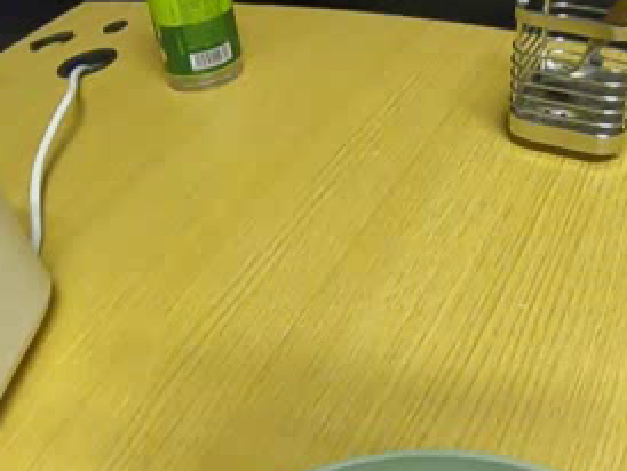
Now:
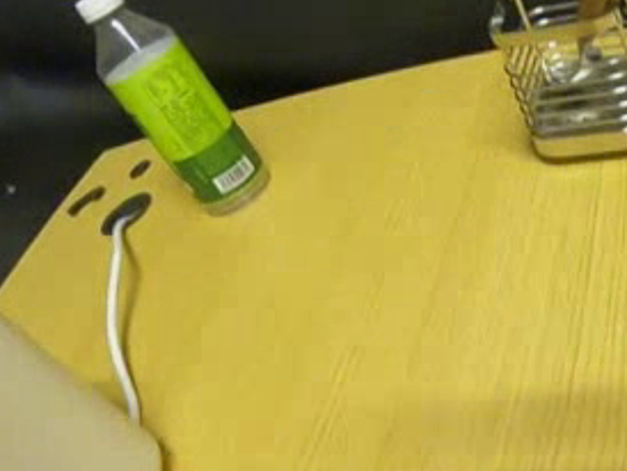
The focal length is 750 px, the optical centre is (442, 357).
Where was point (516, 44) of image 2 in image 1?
[531, 26]
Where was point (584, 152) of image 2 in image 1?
[552, 143]
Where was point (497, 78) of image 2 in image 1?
[499, 50]
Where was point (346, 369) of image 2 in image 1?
[256, 270]
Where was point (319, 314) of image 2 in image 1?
[245, 212]
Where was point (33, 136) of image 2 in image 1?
out of view
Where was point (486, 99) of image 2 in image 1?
[479, 66]
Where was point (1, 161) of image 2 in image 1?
out of view
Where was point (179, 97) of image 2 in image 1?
out of view
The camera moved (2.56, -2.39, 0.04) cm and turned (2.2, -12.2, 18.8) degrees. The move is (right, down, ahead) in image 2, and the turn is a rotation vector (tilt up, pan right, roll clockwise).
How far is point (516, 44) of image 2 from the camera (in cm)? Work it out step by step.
Match in image 1: (531, 26)
Lens distortion: too large to triangulate
Depth ≈ 39.7 cm
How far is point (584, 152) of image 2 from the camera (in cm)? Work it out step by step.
Match in image 1: (552, 143)
Lens distortion: too large to triangulate
Depth ≈ 44.5 cm
